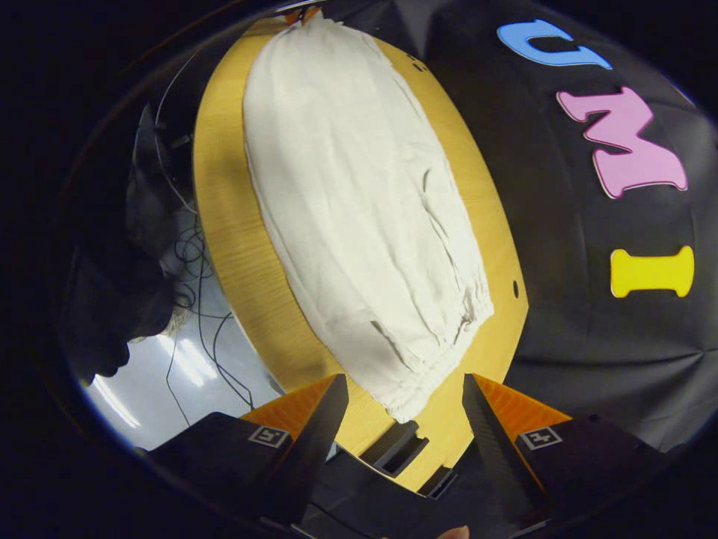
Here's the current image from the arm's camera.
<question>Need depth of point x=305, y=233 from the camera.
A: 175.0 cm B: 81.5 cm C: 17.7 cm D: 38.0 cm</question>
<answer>C</answer>
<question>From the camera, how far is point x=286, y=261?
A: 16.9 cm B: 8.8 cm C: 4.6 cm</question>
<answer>A</answer>
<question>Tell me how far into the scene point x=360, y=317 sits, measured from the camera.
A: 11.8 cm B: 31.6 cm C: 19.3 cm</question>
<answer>C</answer>
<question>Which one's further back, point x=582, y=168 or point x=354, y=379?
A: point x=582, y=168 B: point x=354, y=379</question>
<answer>A</answer>
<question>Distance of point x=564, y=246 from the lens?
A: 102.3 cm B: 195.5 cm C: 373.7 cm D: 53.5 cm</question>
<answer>D</answer>
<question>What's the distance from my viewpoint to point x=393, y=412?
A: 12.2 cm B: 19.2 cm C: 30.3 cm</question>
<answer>B</answer>
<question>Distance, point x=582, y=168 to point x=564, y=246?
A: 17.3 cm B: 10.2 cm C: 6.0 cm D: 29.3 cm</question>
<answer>D</answer>
